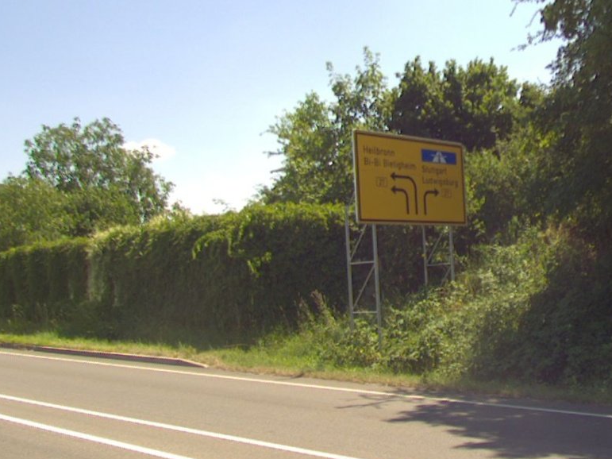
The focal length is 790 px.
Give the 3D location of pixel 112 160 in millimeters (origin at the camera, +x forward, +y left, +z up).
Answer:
(50016, 11585, 3987)

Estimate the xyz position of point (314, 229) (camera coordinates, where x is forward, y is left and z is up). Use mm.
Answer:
(18756, -240, 7)

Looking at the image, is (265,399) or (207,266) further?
(207,266)

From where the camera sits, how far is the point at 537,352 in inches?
500

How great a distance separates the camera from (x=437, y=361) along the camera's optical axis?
1371 centimetres

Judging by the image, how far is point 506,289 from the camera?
631 inches

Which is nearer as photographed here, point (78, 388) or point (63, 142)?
point (78, 388)

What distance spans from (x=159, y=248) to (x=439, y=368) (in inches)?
411

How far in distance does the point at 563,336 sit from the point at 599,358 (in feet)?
2.43

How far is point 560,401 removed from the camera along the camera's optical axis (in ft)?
32.7

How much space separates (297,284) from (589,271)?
22.4 feet

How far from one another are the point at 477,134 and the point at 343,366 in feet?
29.5

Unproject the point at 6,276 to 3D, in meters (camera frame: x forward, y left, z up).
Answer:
(33.47, 11.98, -1.92)

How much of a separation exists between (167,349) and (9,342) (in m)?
7.26

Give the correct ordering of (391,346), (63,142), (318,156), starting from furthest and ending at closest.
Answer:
(63,142) → (318,156) → (391,346)

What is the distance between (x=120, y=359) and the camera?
60.1ft

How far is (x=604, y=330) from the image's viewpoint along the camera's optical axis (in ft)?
41.5

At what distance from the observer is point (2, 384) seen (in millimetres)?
14346

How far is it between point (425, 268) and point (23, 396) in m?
8.49

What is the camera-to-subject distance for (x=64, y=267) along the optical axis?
28.4m

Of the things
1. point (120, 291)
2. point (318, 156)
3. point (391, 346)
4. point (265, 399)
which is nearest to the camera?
point (265, 399)

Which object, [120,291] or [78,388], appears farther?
[120,291]

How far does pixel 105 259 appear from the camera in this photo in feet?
81.5
